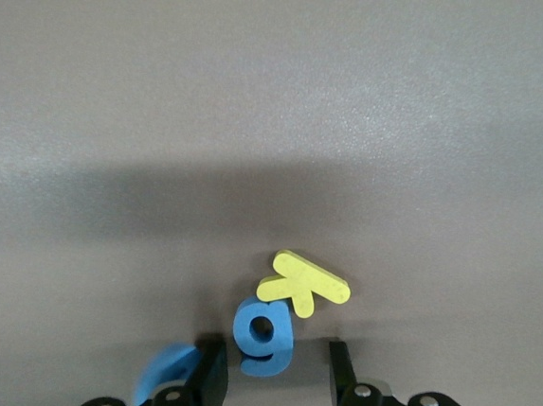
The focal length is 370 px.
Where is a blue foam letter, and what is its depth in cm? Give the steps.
Location: (267, 354)
Endpoints: (234, 336), (293, 336)
Span in the image = 293 - 234 = 59 px
Actual span ≈ 2.3 cm
Depth = focal length × actual span / span in the image = 370 × 2.3 / 59 = 14.4 cm
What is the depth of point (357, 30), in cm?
13.2
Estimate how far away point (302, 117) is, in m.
0.14
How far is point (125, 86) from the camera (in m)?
0.13
